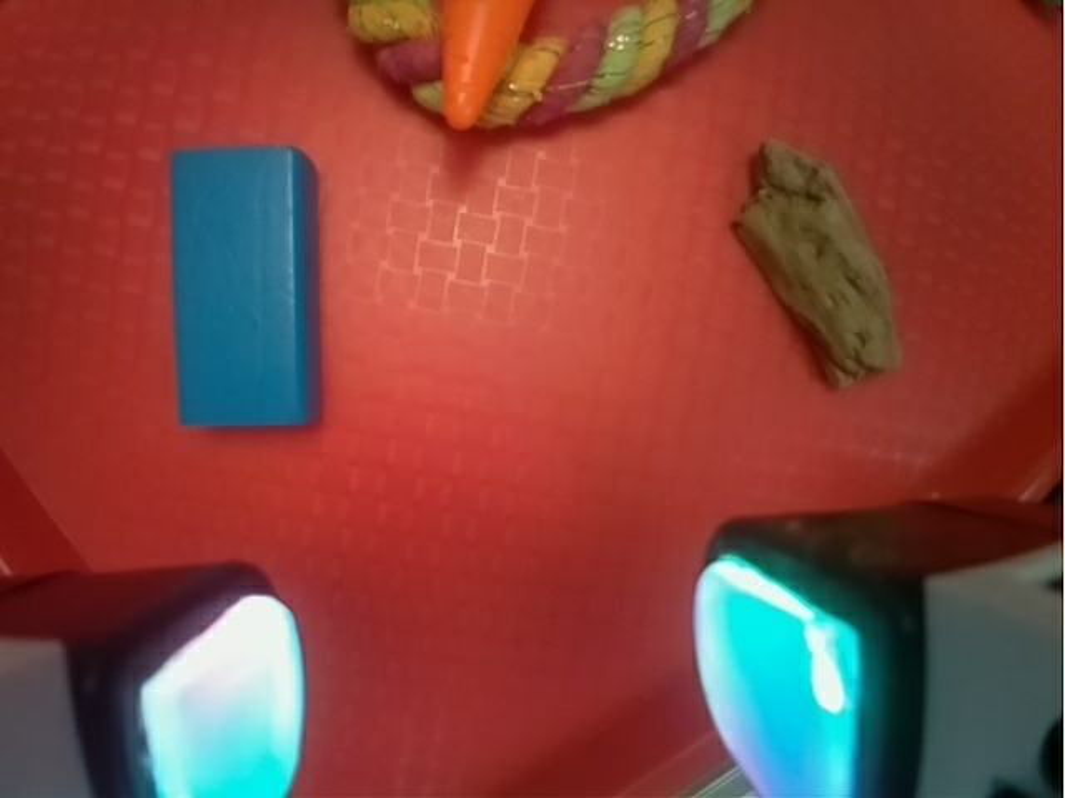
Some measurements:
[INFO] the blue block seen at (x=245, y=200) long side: 5.9 cm
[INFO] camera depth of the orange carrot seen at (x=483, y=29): 10.1 cm
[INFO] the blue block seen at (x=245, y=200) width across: 3.0 cm
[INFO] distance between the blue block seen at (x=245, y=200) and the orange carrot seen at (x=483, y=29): 5.9 cm
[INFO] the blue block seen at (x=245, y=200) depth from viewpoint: 11.2 cm
